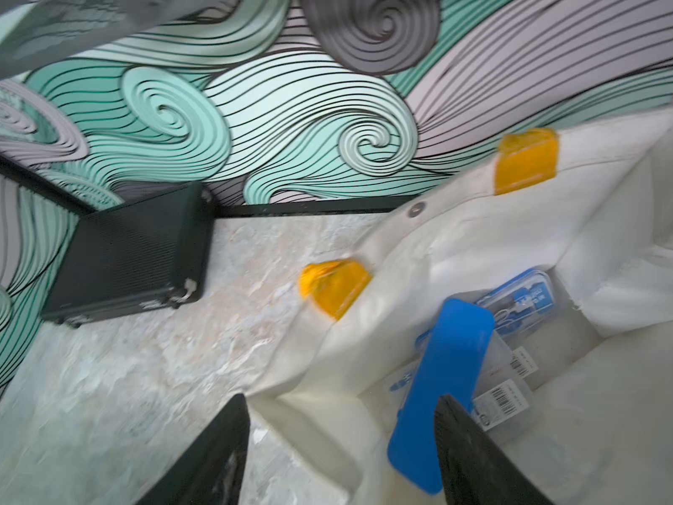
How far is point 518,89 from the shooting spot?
0.302 meters

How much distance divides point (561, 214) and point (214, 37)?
1.245 feet

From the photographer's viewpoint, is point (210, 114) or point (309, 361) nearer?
point (309, 361)

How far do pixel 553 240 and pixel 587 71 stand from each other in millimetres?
164

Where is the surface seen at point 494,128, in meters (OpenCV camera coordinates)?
(0.193, -0.141, 0.346)

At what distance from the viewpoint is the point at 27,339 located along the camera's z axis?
1.970ft

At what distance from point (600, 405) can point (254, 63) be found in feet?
1.488

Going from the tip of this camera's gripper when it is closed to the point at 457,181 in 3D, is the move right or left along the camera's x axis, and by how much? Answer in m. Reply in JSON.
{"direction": "right", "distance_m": 0.078}

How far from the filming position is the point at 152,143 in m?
0.465

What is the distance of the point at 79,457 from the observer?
1.369 ft

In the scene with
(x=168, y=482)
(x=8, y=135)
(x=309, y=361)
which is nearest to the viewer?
(x=168, y=482)

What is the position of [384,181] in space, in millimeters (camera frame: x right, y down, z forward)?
(75, -104, 446)

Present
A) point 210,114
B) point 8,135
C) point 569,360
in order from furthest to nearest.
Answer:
point 8,135, point 210,114, point 569,360

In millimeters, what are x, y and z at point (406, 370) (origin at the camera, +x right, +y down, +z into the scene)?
(74, 116, 301)

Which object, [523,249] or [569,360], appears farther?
[569,360]

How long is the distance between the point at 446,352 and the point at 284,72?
1.109ft

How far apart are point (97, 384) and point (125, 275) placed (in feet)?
0.566

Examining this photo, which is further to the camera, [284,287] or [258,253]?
[258,253]

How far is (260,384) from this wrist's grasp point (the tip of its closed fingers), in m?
0.082

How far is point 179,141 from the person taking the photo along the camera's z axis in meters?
0.451

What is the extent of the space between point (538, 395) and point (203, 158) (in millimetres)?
534

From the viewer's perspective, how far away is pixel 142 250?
485 mm

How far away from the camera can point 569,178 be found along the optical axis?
188mm

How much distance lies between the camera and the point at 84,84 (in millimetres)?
391

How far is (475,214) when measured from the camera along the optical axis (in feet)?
0.663

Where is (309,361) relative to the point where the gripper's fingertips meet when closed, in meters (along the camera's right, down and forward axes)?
(-0.017, 0.015, 0.086)

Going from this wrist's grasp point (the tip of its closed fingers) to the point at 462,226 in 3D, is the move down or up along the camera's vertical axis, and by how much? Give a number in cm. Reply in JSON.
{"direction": "up", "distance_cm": 6.8}
